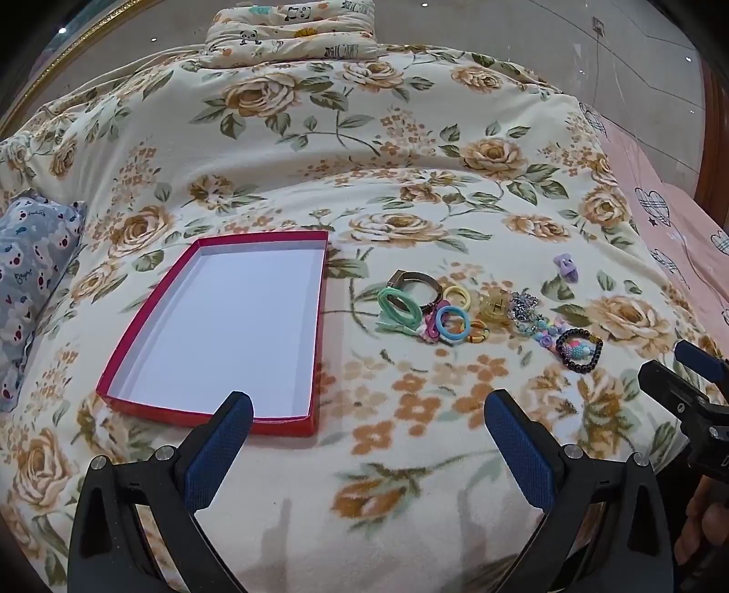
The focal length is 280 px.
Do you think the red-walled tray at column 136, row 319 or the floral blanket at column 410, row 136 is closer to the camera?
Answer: The red-walled tray
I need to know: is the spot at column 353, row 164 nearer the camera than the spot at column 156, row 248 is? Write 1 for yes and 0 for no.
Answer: 0
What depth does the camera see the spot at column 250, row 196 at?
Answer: 0.524 m
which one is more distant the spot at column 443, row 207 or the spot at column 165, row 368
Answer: The spot at column 443, row 207
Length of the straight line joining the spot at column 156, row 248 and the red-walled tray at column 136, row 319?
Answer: 0.283 m
